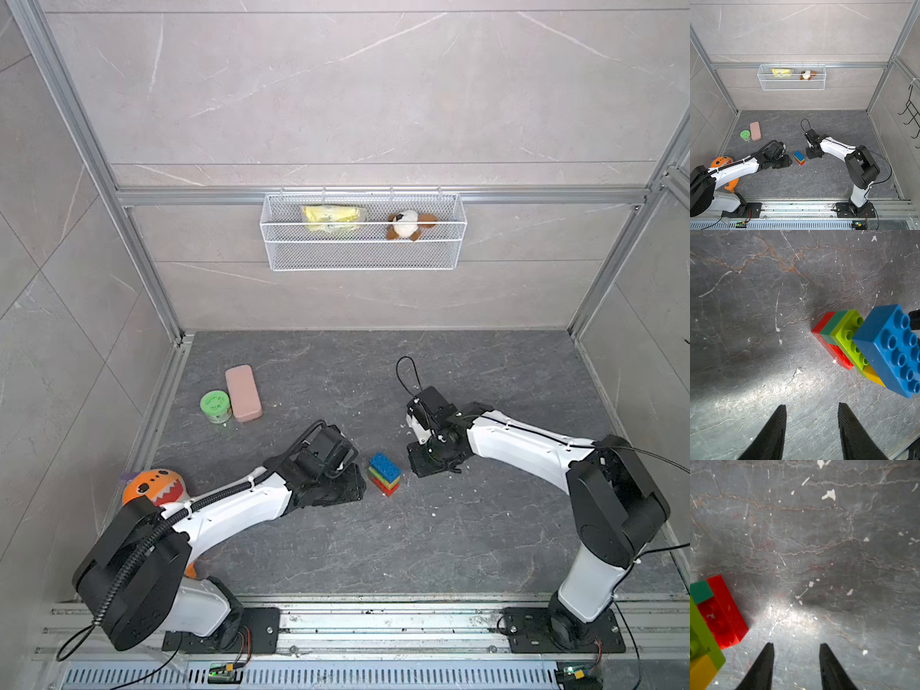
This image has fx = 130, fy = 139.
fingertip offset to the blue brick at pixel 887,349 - 4.8cm right, 4.7cm up, 0.8cm forward
